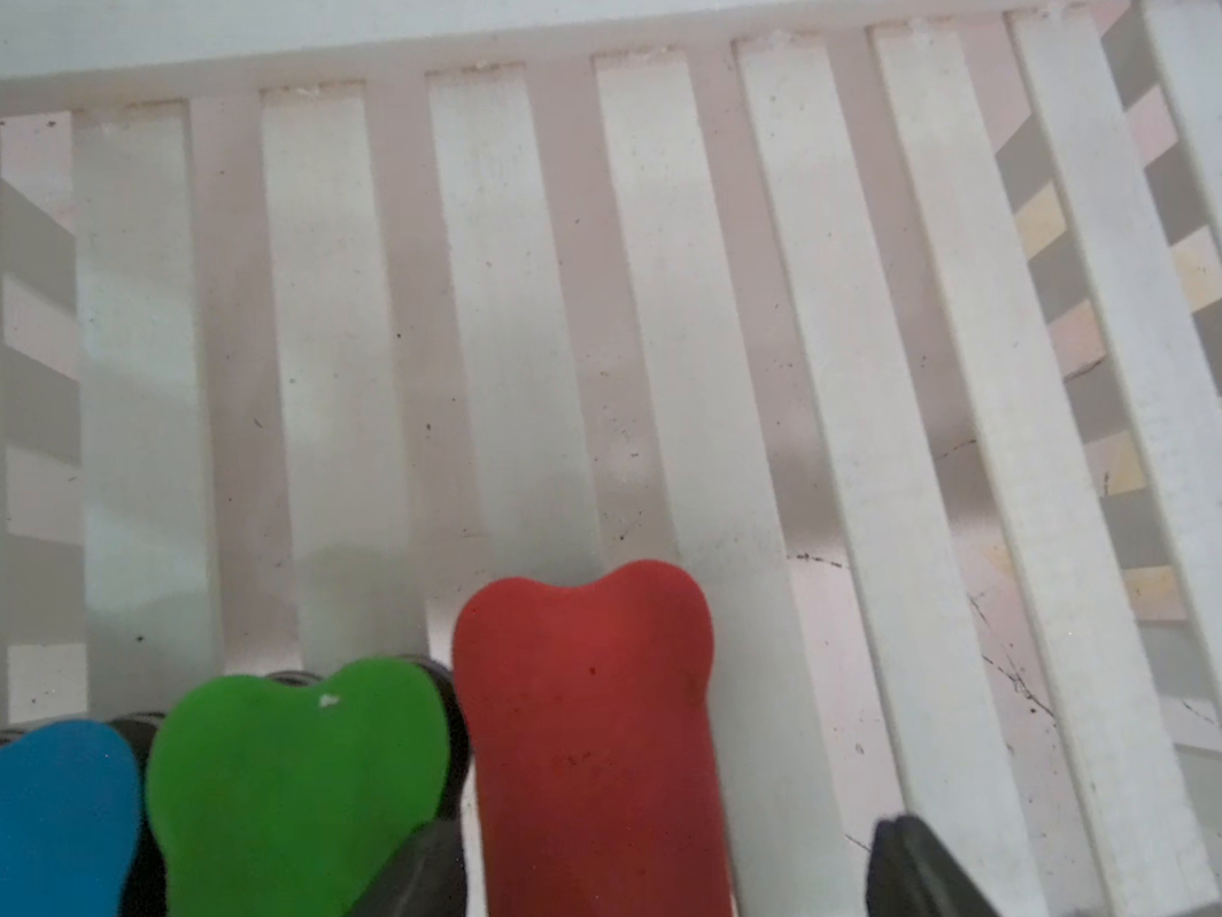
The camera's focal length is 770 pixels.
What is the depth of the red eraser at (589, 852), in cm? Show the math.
Physical size ~ 3.2 cm
Opposite edges: (484, 858), (725, 846)
Apparent size = sqrt((725 - 484)**2 + (858 - 846)**2) = 241 px
Distance from the camera = focal length * physical size / apparent size = 770 * 3.2 / 241 = 10.2 cm
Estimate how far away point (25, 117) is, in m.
0.14
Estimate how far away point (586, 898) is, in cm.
10.1
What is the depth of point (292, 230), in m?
0.14
